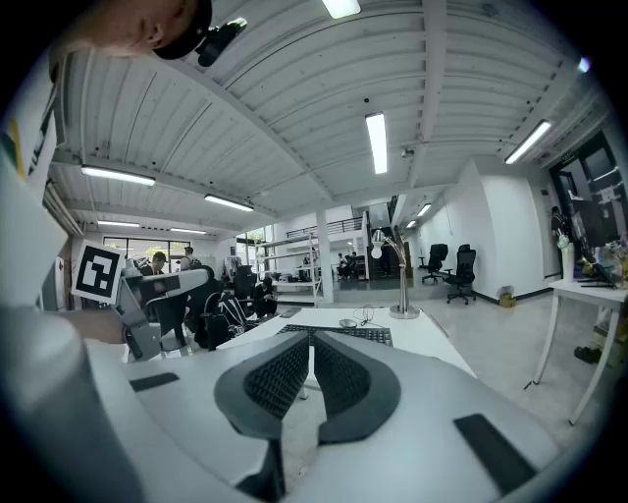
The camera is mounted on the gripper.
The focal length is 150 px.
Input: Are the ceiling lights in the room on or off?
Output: On
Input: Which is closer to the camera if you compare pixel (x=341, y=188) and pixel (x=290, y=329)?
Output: Of pixel (x=341, y=188) and pixel (x=290, y=329), the camera is closer to pixel (x=290, y=329).
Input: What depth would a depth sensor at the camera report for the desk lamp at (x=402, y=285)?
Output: The image puts the desk lamp at (x=402, y=285) at a depth of 66.2 cm.
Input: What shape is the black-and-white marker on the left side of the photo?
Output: The marker is square.
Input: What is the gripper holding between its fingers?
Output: Nothing
